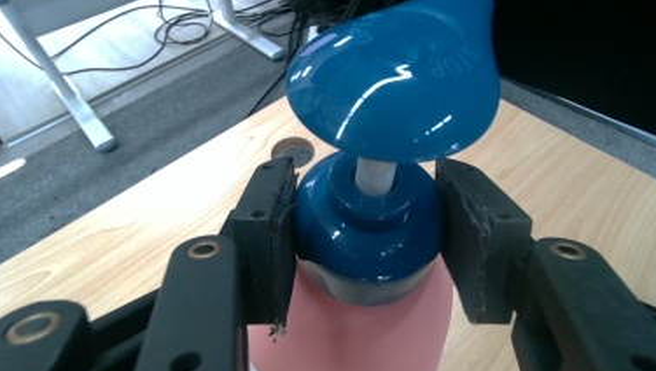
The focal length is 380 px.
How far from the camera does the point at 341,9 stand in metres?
1.724

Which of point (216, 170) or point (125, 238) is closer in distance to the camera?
point (125, 238)

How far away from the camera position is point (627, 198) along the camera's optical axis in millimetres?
374

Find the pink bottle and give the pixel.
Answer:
(355, 333)

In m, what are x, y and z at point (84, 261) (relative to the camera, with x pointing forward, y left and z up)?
(0.362, 0.229, -0.072)

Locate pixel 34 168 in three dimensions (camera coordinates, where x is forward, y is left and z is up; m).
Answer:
(1.335, 1.011, 0.057)

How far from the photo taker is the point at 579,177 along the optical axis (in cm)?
39.4

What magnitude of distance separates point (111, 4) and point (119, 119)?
1.364 feet

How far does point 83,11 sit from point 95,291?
1427 millimetres

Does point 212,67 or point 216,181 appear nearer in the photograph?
point 216,181

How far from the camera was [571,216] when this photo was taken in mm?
365

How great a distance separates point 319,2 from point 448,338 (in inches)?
68.01

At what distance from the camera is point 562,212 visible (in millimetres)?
368

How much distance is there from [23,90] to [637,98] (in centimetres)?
225.5

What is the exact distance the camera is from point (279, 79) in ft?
5.227

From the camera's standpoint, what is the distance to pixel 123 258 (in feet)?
1.189

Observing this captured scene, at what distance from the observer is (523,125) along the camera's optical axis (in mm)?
447

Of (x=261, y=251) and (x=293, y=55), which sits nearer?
(x=261, y=251)
